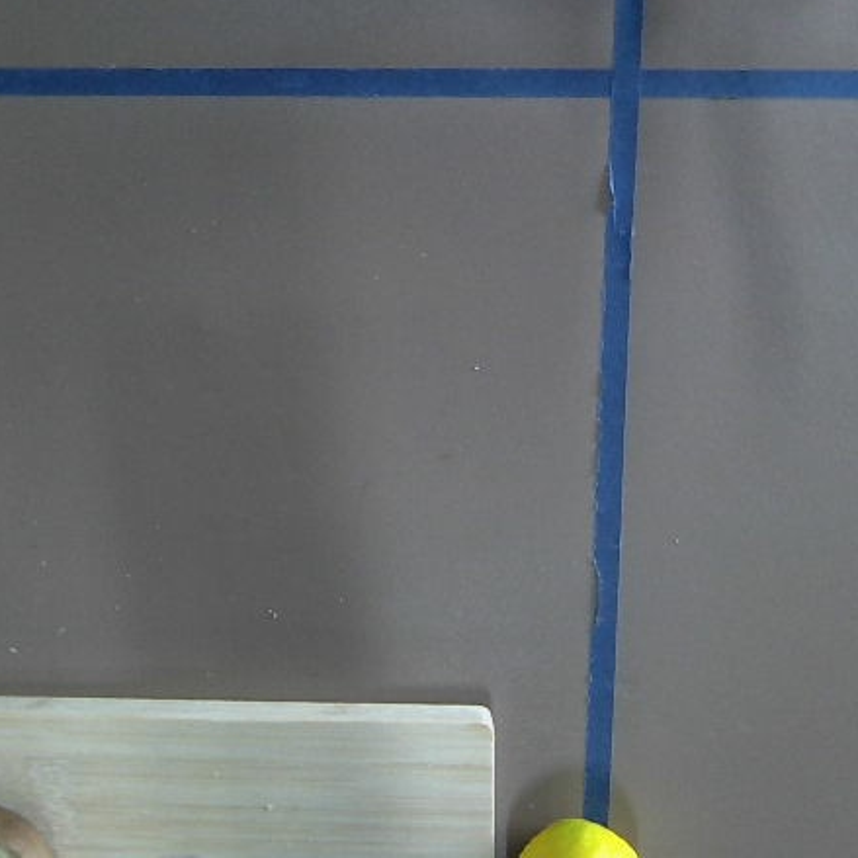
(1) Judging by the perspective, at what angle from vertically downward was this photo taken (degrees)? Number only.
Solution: 9
